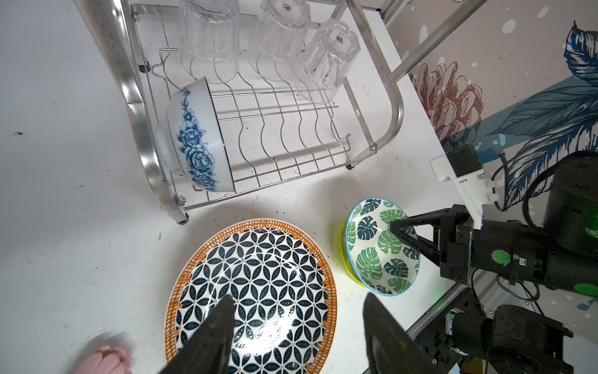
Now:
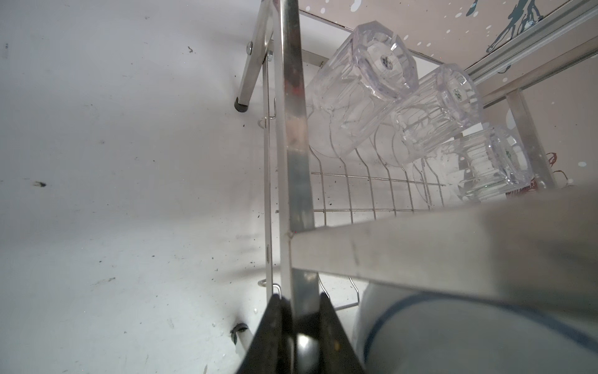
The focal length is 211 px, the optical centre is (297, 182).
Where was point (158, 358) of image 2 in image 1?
[125, 229]
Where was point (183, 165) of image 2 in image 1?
[119, 112]
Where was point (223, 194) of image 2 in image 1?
[154, 128]
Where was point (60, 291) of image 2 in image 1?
[49, 194]
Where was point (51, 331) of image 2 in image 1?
[49, 216]
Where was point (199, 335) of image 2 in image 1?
[152, 216]
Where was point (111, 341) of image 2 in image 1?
[90, 220]
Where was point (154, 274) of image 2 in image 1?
[112, 182]
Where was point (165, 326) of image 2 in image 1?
[126, 211]
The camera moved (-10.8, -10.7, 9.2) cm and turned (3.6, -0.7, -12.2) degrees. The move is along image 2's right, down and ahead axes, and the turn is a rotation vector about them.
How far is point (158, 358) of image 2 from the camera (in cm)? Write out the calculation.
In image 1: (125, 229)
Lens distortion: small, but non-square pixels can throw off triangulation
Depth by eye ~ 16.8 cm
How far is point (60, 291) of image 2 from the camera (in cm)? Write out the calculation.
In image 1: (49, 194)
Lens distortion: small, but non-square pixels can throw off triangulation
Depth by eye ~ 15.4 cm
